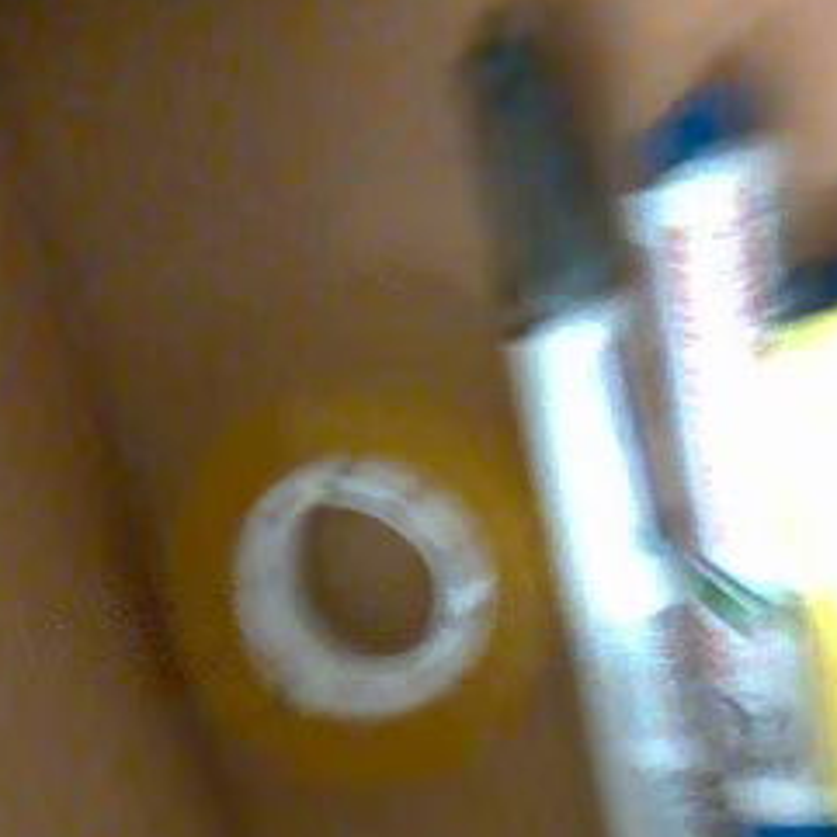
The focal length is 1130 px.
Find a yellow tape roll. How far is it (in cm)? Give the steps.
Pixel: (352, 713)
Opposite edges: (341, 400), (368, 778)
Apparent span = √((368 − 341)² + (778 − 400)²) = 379 px
Real span ≈ 5.8 cm
Distance = focal length × real span ÷ apparent span = 1130 × 5.8 ÷ 379 = 17.3 cm
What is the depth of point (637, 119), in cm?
15.9
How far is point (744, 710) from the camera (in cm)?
16.7
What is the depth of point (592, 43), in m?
0.158
